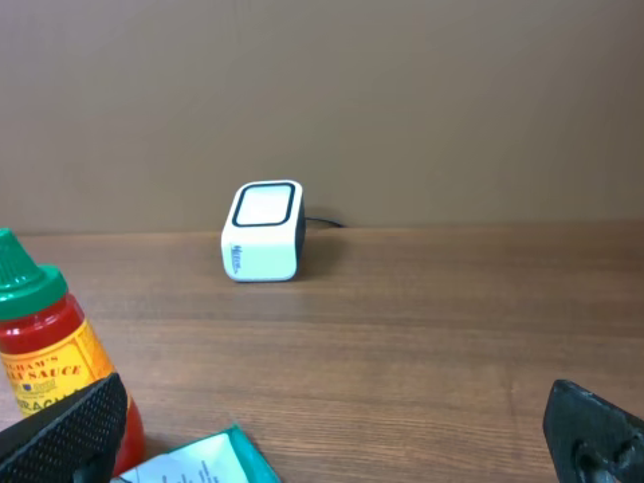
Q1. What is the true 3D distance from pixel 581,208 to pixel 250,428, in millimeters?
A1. 502 mm

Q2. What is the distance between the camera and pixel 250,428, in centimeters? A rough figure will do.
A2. 33 cm

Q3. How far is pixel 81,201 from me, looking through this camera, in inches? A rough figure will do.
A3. 28 in

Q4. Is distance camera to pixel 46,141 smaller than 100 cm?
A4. Yep

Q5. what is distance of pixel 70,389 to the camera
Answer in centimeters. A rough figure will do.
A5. 25 cm

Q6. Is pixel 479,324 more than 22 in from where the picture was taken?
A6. Nope

